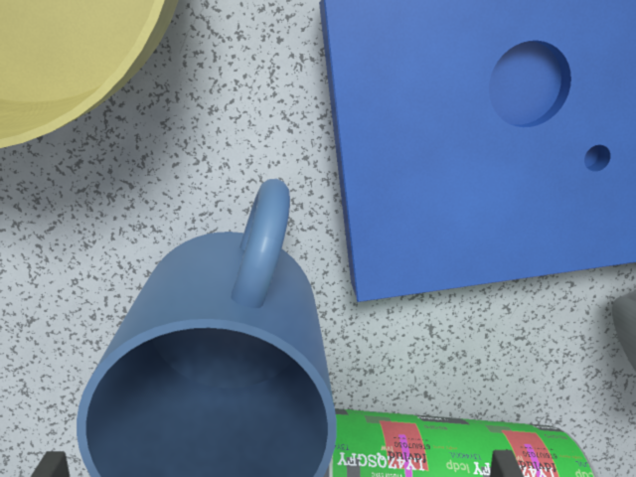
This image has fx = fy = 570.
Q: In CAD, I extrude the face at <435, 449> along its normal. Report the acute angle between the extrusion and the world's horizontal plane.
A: 12 degrees
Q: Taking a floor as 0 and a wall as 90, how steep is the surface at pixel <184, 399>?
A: 89 degrees
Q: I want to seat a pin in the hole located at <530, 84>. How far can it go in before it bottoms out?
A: 0.007 m
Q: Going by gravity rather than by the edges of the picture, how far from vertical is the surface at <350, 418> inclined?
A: 11 degrees
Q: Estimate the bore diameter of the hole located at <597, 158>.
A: 0.010 m
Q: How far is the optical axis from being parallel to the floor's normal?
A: 19 degrees
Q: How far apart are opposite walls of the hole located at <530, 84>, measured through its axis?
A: 0.029 m
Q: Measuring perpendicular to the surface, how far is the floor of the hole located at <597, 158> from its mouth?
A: 0.008 m
